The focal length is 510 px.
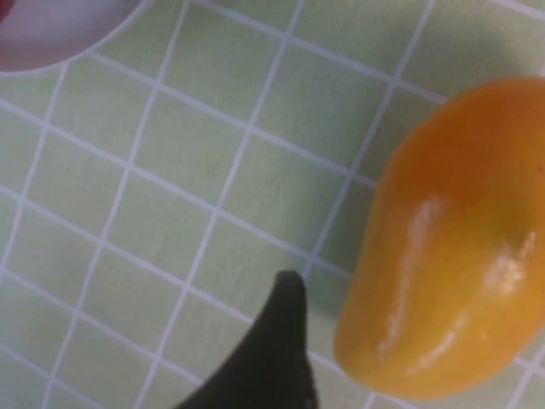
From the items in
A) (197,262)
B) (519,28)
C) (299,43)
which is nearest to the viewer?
(519,28)

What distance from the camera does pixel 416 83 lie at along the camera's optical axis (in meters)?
0.21

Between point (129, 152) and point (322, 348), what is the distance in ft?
0.43

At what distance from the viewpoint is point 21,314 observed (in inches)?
11.12

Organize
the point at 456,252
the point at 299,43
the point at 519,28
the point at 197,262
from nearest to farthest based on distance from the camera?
the point at 456,252, the point at 519,28, the point at 299,43, the point at 197,262

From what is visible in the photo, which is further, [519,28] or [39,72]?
[39,72]

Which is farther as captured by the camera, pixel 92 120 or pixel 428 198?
pixel 92 120

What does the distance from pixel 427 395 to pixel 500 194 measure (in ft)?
0.26

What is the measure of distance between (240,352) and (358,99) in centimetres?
16.3

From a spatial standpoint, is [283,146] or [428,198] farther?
[283,146]

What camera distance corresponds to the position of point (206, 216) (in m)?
0.25

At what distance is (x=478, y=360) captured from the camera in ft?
0.55

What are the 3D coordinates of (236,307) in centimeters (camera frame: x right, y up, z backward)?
(-1.6, -4.4, -24.7)

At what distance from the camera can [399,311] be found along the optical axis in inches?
6.75

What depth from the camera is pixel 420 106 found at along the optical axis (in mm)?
214

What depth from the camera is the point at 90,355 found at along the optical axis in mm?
274

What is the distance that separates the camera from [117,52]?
9.72 inches

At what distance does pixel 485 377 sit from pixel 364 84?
0.12 meters

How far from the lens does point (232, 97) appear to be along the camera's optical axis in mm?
236

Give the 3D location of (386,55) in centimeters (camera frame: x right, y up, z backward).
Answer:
(4.8, 6.7, -21.7)

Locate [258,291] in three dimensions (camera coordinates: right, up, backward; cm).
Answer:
(-0.6, -3.6, -24.3)

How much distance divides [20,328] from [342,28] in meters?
0.23

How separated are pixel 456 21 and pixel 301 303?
0.522ft
